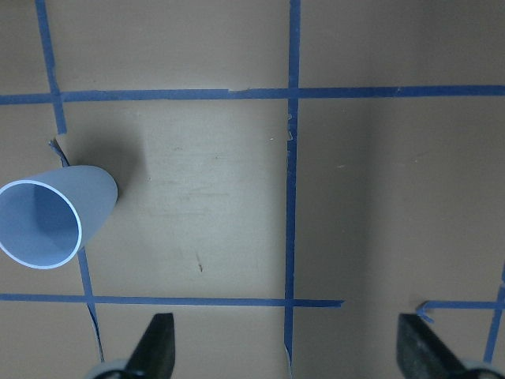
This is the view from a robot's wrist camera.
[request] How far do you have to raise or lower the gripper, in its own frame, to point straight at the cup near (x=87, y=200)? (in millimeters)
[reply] Up: 30mm
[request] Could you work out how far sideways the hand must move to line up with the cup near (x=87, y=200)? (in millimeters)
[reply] Left: 160mm
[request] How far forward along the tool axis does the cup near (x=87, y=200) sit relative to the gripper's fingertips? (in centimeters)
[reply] 16.2cm
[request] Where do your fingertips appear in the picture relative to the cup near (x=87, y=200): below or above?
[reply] Below
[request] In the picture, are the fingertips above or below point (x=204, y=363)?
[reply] Above
